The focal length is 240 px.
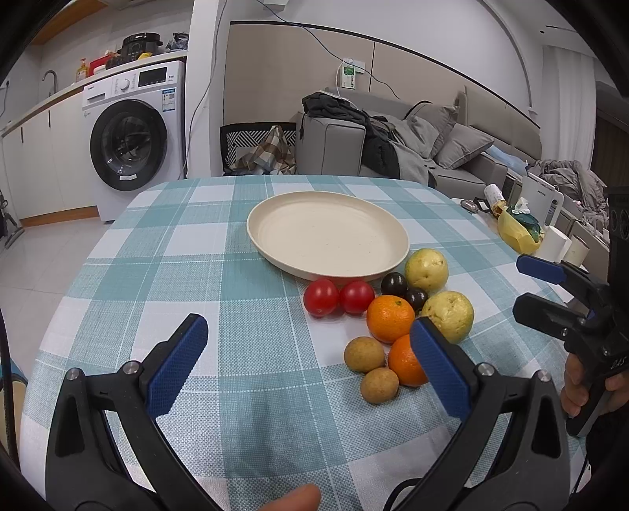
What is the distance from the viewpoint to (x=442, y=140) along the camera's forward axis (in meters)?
1.226

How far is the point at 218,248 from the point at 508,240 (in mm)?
726

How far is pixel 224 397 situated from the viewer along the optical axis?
13.4cm

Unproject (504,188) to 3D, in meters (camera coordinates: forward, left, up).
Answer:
(1.302, -1.448, 0.426)

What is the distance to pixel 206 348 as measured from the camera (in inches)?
6.47

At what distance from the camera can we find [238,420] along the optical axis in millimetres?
122

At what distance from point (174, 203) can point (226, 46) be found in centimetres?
144.3

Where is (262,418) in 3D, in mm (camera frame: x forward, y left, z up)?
(126, 29, -111)

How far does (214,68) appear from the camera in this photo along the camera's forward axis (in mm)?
884

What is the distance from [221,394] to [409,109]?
1.939 meters

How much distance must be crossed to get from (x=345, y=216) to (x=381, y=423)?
279mm

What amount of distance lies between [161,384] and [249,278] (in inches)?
6.96

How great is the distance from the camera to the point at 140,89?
2.429ft

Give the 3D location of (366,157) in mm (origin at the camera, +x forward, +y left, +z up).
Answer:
(1016, -269, 401)

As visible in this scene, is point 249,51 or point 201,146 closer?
point 201,146

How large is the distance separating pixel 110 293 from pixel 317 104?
110.2cm

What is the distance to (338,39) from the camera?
1.202 m

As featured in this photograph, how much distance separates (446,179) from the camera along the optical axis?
1.138 m

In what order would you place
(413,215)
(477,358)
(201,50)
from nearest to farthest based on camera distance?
(477,358), (413,215), (201,50)

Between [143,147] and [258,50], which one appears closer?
[143,147]

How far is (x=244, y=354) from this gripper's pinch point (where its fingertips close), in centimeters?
7.5

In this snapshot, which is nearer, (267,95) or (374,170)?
(374,170)

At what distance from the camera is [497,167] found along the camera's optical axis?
1167mm

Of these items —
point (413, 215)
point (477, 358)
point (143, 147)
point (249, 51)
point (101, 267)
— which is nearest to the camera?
point (477, 358)

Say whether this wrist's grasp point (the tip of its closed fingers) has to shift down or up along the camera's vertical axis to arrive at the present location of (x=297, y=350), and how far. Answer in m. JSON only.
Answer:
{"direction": "down", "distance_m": 0.045}

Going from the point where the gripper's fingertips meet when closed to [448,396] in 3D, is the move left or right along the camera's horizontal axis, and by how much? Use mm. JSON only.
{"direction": "right", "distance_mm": 53}

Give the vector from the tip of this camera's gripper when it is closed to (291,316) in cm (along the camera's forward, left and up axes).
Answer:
(7.1, 1.3, -2.6)
